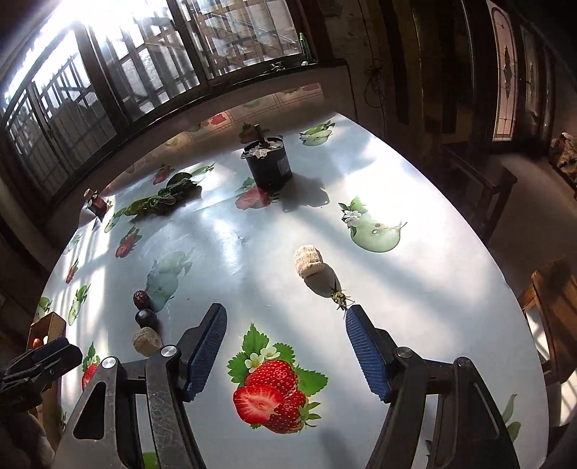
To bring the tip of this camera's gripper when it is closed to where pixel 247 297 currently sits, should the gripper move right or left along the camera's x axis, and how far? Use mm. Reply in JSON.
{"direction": "left", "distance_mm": 36}

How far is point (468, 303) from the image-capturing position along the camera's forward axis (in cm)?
12.2

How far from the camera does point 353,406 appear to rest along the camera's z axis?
0.120 metres

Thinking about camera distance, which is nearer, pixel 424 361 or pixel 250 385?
pixel 424 361

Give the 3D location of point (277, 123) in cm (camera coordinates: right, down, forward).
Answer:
(-1.8, -30.6, 47.8)

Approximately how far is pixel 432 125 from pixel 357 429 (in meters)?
1.255

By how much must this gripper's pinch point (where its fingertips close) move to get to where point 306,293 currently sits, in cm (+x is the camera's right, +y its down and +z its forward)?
(1.8, 0.2, 6.1)

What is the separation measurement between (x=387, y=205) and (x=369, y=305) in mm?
110

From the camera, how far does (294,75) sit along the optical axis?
0.889 m

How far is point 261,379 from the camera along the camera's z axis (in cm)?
14.9

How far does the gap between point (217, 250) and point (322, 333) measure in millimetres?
159

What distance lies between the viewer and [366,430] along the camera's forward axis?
4.13 inches

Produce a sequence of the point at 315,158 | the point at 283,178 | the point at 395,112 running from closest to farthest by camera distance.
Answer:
the point at 283,178, the point at 315,158, the point at 395,112

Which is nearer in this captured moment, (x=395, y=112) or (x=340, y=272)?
(x=340, y=272)

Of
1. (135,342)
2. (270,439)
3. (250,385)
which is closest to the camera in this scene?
(270,439)

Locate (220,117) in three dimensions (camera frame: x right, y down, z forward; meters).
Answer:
(-0.164, -0.332, 0.471)

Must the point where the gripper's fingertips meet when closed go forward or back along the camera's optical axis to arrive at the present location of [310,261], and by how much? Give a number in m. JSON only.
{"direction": "forward", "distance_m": 0.056}

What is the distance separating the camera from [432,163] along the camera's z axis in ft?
2.959

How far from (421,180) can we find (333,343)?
17.4 cm

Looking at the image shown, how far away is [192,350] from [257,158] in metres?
0.255

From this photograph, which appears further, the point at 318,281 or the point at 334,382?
the point at 318,281

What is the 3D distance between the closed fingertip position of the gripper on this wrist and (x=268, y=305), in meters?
0.066

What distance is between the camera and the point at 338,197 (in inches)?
10.27

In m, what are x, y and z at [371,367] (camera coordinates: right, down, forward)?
(0.035, 0.048, 0.075)

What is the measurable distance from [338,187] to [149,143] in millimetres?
1247

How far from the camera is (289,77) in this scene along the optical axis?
2.925 feet

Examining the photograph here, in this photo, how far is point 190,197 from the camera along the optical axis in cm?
36.8
